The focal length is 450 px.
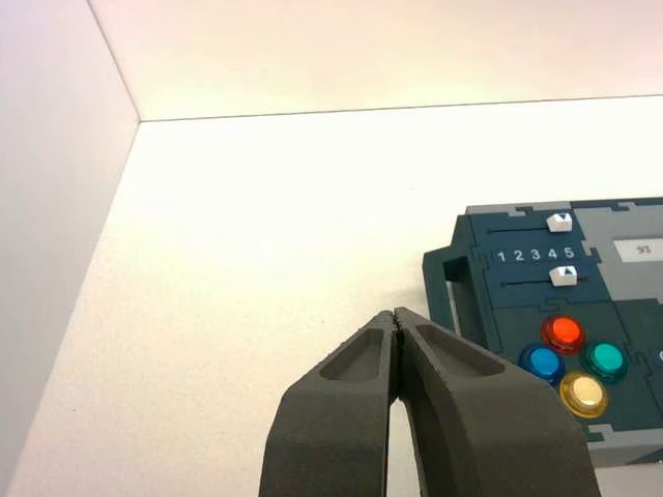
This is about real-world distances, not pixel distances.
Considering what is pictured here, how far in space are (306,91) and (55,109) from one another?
29.5cm

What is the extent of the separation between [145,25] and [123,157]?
0.17 metres

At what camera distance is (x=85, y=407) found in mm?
416

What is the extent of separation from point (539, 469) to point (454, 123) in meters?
0.59

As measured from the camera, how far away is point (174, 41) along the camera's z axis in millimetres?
572

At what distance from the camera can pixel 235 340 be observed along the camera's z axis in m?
0.45

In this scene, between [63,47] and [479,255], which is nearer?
[479,255]

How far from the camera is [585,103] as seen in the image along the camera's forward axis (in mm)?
613

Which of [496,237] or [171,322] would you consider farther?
[171,322]

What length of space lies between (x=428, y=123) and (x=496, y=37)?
0.14m

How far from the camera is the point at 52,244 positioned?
460 mm

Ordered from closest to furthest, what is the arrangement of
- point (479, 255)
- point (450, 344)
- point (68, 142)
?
1. point (450, 344)
2. point (479, 255)
3. point (68, 142)

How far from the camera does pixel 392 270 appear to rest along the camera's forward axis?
48.0cm

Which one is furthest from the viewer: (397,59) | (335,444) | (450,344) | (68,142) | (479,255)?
(397,59)

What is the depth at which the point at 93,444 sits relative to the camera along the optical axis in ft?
1.30

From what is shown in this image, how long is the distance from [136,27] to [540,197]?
528mm

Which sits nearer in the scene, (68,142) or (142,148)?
(68,142)

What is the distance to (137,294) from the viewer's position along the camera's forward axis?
48.5 centimetres

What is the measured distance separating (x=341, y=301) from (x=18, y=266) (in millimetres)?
294

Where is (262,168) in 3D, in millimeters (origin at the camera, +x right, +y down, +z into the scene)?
(-87, -103, 584)

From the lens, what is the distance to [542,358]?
0.31 metres

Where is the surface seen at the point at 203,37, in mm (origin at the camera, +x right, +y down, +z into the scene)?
(-157, -261, 568)

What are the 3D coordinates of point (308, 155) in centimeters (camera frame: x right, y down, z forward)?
(-2.9, -12.1, 59.1)
